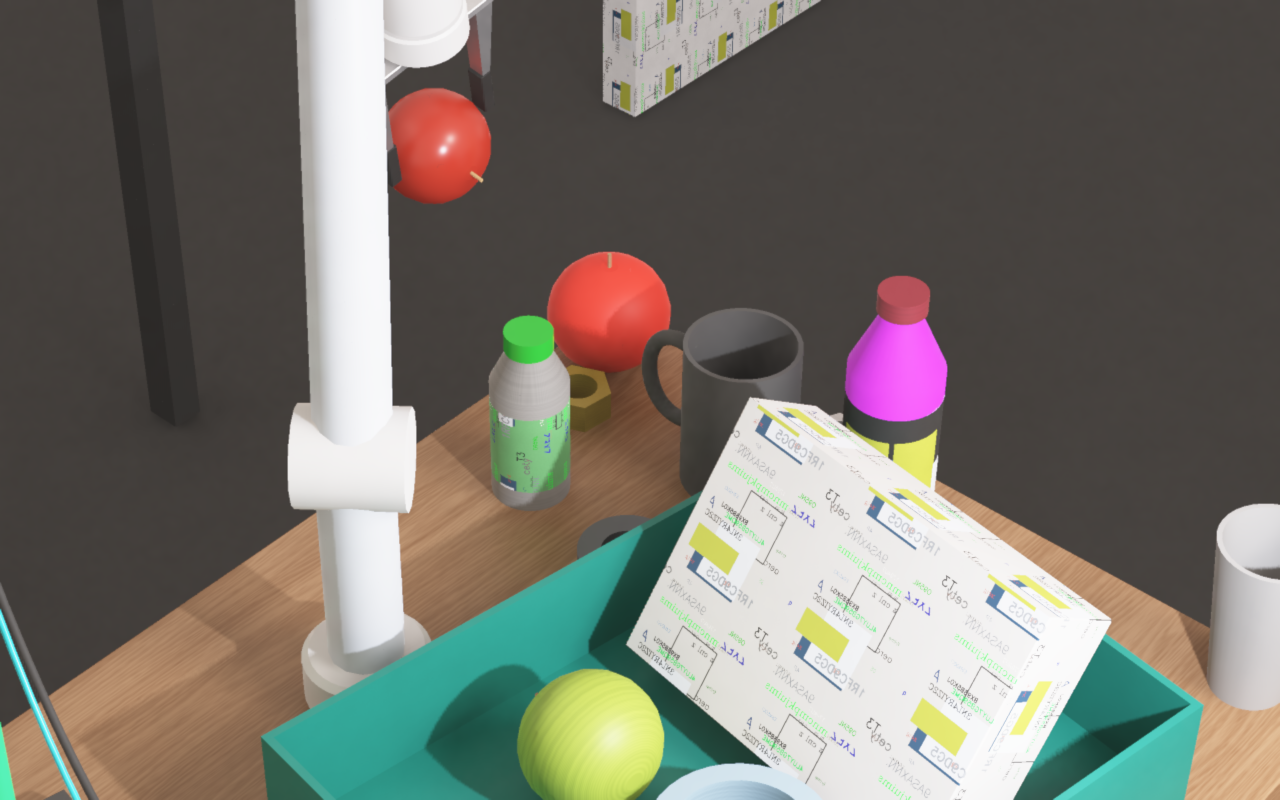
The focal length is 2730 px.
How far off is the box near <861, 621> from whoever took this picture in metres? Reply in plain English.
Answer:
In camera coordinates, the box near <861, 621> has a depth of 1.44 meters.
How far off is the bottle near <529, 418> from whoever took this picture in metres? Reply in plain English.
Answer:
In camera coordinates, the bottle near <529, 418> has a depth of 1.63 meters.
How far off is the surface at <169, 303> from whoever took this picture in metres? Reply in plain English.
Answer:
In camera coordinates, the surface at <169, 303> has a depth of 2.89 meters.
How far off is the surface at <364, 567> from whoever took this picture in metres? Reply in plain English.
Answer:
In camera coordinates, the surface at <364, 567> has a depth of 1.47 meters.
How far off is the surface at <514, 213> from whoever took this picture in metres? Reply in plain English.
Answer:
In camera coordinates, the surface at <514, 213> has a depth of 3.31 meters.
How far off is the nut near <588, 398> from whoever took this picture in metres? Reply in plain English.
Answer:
In camera coordinates, the nut near <588, 398> has a depth of 1.73 meters.
